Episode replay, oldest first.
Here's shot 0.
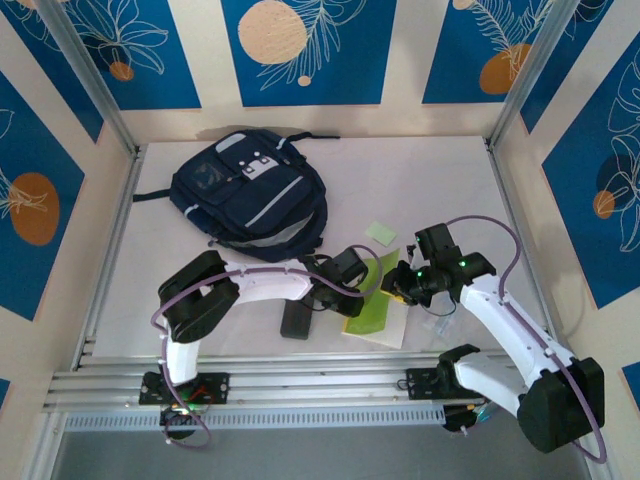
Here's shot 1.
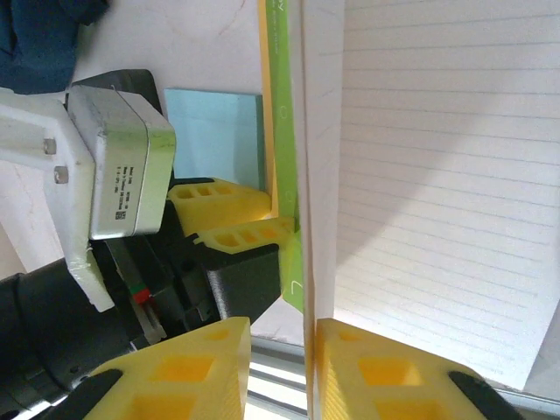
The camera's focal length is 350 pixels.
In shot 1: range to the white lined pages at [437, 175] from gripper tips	105 mm
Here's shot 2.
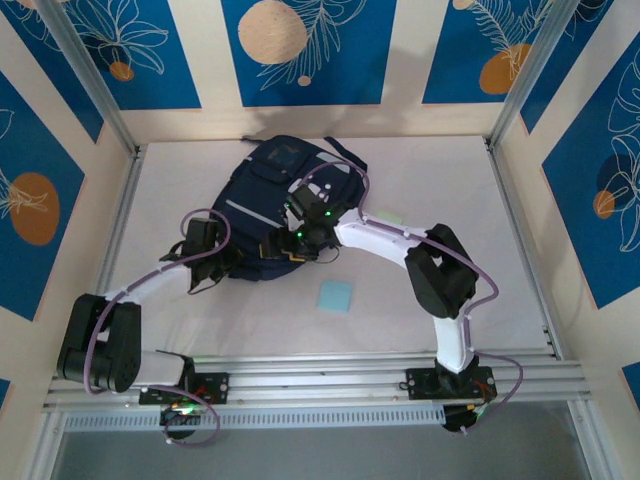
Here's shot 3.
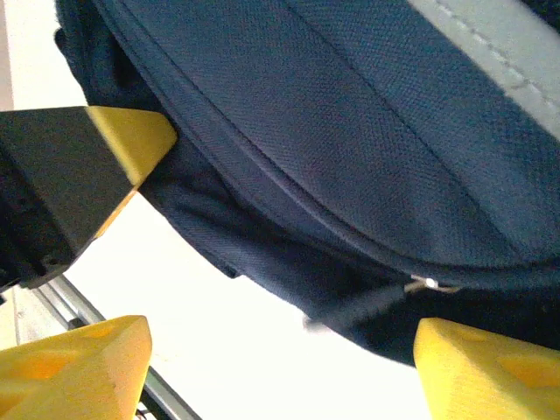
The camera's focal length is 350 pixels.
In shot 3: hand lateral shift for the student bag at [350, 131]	Right: 16 mm
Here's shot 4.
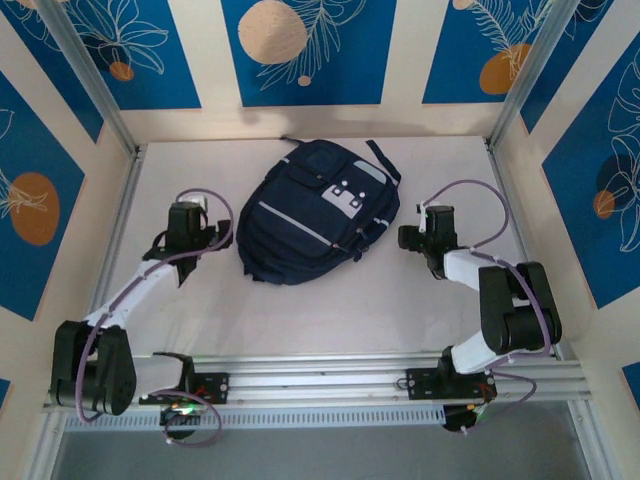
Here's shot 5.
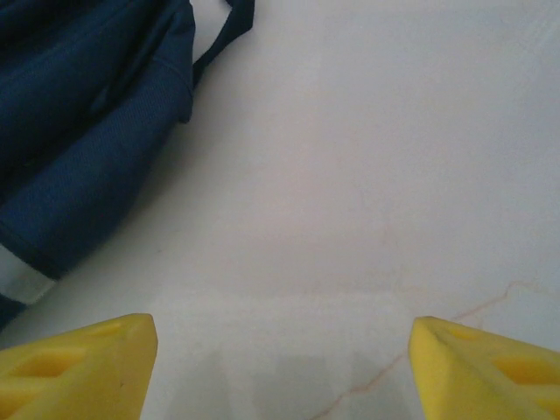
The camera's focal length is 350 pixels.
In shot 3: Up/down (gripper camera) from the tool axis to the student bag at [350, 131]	Up
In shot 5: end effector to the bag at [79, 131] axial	56 mm
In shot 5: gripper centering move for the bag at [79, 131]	Left: 76 mm, up: 41 mm
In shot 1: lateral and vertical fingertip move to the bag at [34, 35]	Left: 168 mm, up: 74 mm
